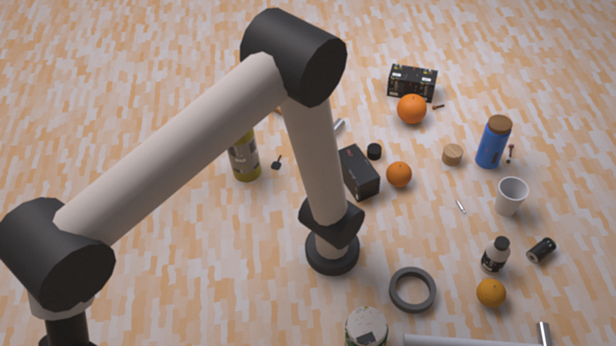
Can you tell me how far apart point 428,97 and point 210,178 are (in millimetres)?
652

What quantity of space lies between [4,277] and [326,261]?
75.7cm

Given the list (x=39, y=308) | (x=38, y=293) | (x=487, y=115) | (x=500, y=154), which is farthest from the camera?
(x=487, y=115)

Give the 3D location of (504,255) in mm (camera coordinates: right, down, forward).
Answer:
(413, 173, 1080)

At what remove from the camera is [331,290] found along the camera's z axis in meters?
1.142

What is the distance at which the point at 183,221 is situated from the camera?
127.3 cm

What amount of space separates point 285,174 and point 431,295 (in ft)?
1.581

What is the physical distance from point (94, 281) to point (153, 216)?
26.68 inches

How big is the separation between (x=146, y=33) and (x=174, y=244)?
2.797 ft

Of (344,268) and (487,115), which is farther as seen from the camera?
(487,115)

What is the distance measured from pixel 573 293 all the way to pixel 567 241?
0.423ft

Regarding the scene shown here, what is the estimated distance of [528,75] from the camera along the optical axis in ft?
5.000

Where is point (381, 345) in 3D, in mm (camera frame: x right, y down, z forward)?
(138, 326, 966)

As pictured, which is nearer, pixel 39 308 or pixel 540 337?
pixel 39 308

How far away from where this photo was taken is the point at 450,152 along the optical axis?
1315mm

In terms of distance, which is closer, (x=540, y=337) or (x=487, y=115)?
(x=540, y=337)

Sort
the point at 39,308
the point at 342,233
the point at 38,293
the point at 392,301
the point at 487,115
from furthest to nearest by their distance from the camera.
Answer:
the point at 487,115 → the point at 392,301 → the point at 342,233 → the point at 39,308 → the point at 38,293

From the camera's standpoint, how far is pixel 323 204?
37.37 inches

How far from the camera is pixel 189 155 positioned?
616 millimetres

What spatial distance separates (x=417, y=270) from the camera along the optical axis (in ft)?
3.719

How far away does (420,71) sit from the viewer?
4.762ft

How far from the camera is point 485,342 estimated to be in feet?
3.383

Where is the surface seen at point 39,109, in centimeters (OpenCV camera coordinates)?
(-80.8, -19.1, 154.4)
